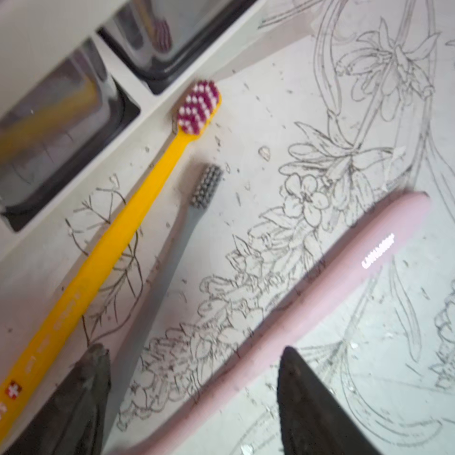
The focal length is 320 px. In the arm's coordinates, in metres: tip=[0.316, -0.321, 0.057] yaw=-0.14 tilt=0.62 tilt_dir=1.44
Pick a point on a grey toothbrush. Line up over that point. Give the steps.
Grey toothbrush: pixel (131, 348)
Spot straight below the gripper: (194, 322)
Gap right in the picture ≈ -0.027 m
Gap up in the picture ≈ -0.009 m
Picture right, in the arm's axes = (cos(yaw), sin(yaw)) = (cos(-0.14), sin(-0.14)) = (0.990, -0.140)
Picture up, in the arm's axes = (-sin(yaw), cos(yaw)) = (0.140, 0.990)
Move = gap right · picture right + gap up · picture up = -0.027 · (0.990, -0.140) + (-0.009) · (0.140, 0.990) = (-0.028, -0.005) m
New position = tip + move = (0.316, -0.321) + (-0.028, -0.005) = (0.288, -0.326) m
Distance to move = √((-0.028)² + (-0.005)²) = 0.028 m
Lined up to begin with (within 0.02 m)? 0.028 ≥ 0.02, so no
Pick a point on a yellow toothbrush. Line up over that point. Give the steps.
Yellow toothbrush: pixel (201, 103)
Spot straight below the gripper: (194, 322)
Gap right in the picture ≈ 0.003 m
Gap up in the picture ≈ 0.087 m
Picture right, in the arm's axes = (cos(yaw), sin(yaw)) = (cos(-0.14), sin(-0.14)) = (0.990, -0.140)
Picture up, in the arm's axes = (-sin(yaw), cos(yaw)) = (0.140, 0.990)
Move = gap right · picture right + gap up · picture up = 0.003 · (0.990, -0.140) + 0.087 · (0.140, 0.990) = (0.015, 0.086) m
New position = tip + move = (0.316, -0.321) + (0.015, 0.086) = (0.331, -0.235) m
Distance to move = √(0.015² + 0.086²) = 0.087 m
Lined up to begin with (within 0.02 m)? 0.087 ≥ 0.02, so no
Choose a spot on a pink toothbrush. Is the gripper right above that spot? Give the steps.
Pink toothbrush: pixel (393, 223)
Spot straight below the gripper: (194, 322)
Gap right in the picture ≈ 0.087 m
Gap up in the picture ≈ 0.041 m
Picture right, in the arm's axes = (cos(yaw), sin(yaw)) = (cos(-0.14), sin(-0.14)) = (0.990, -0.140)
Picture up, in the arm's axes = (-sin(yaw), cos(yaw)) = (0.140, 0.990)
Move = gap right · picture right + gap up · picture up = 0.087 · (0.990, -0.140) + 0.041 · (0.140, 0.990) = (0.092, 0.028) m
New position = tip + move = (0.316, -0.321) + (0.092, 0.028) = (0.408, -0.293) m
Distance to move = √(0.092² + 0.028²) = 0.096 m
Lined up (within 0.02 m)? 0.096 ≥ 0.02, so no
